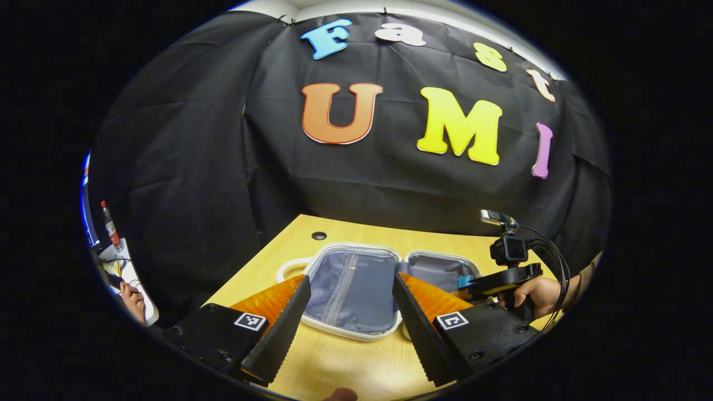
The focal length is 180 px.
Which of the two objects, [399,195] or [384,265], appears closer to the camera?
[384,265]

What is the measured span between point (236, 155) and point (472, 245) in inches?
42.11

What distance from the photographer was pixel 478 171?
0.56 m

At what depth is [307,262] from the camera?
0.39 metres

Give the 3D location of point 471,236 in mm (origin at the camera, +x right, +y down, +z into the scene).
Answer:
(521, 169, 669)

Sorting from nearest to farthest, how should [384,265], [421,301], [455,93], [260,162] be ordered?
1. [421,301]
2. [384,265]
3. [455,93]
4. [260,162]

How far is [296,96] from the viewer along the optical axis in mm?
584

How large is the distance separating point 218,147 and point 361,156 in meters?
0.59

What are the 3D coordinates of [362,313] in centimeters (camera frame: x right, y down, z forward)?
(1.2, 22.4, 26.4)

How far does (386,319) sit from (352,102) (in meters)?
0.73

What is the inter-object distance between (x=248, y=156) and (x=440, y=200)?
0.82 meters

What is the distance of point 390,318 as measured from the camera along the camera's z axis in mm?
251

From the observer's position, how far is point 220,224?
24.75 inches

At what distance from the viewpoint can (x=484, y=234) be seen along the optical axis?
2.137ft

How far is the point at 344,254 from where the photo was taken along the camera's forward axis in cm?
42.7

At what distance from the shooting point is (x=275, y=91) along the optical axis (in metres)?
0.55

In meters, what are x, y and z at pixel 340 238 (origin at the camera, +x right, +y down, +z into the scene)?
(-0.051, 0.132, 0.593)

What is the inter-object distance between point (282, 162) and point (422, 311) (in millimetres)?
733

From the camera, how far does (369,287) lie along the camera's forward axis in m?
0.34

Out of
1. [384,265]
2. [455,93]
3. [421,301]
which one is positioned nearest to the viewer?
[421,301]

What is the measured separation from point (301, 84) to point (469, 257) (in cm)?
101.4

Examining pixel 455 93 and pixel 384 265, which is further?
pixel 455 93

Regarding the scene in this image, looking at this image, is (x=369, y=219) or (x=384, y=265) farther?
(x=369, y=219)
